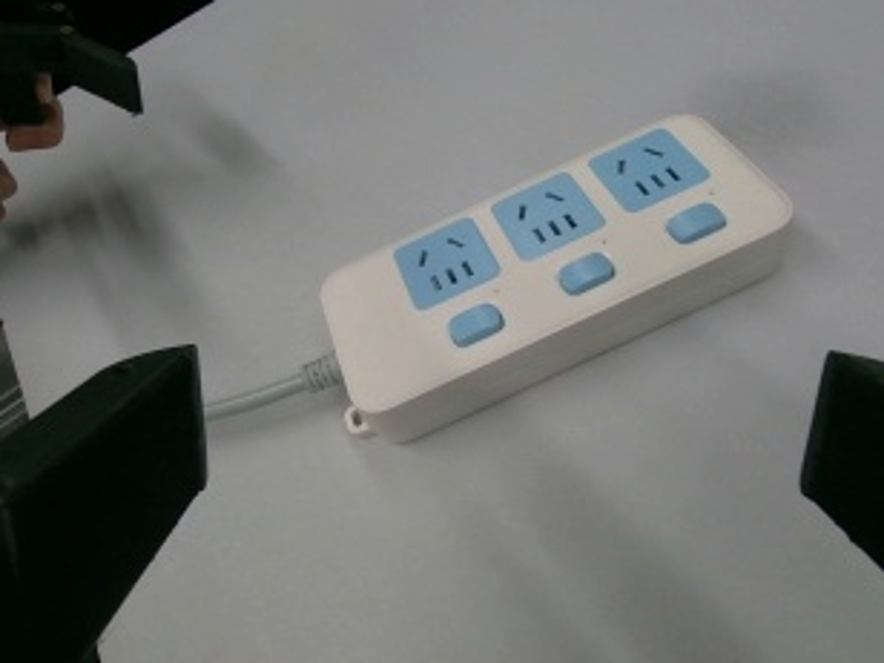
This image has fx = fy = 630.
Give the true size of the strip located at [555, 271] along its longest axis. ~6.5 inches.
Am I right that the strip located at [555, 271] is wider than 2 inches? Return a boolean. True
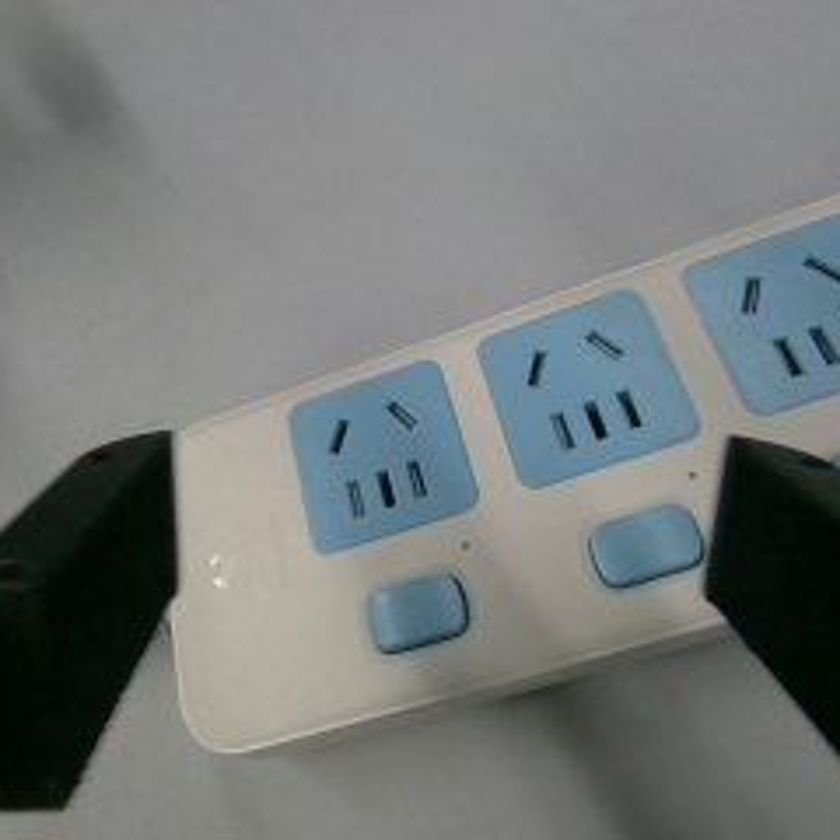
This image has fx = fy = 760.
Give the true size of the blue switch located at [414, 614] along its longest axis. ~0.7 inches.
